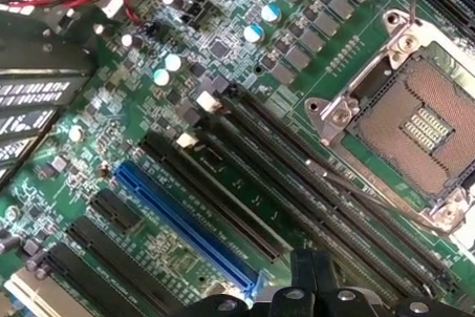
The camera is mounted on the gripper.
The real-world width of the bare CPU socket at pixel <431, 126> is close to 2.5 in.
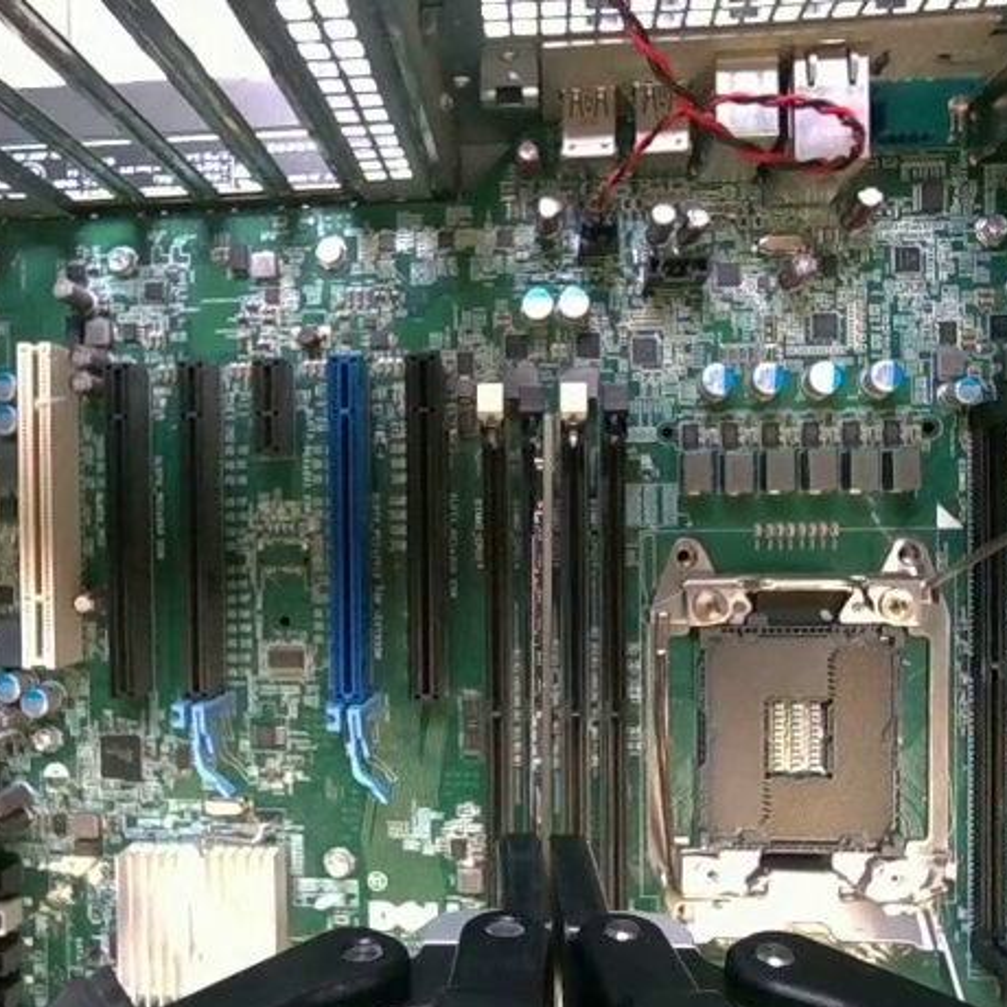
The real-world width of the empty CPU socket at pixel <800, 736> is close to 1.9 in.
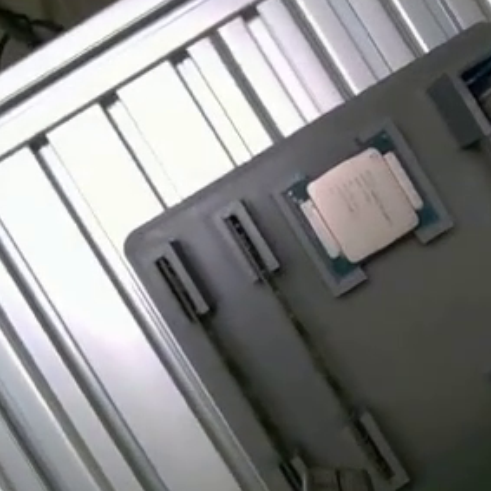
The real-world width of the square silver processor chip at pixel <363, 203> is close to 1.9 in.
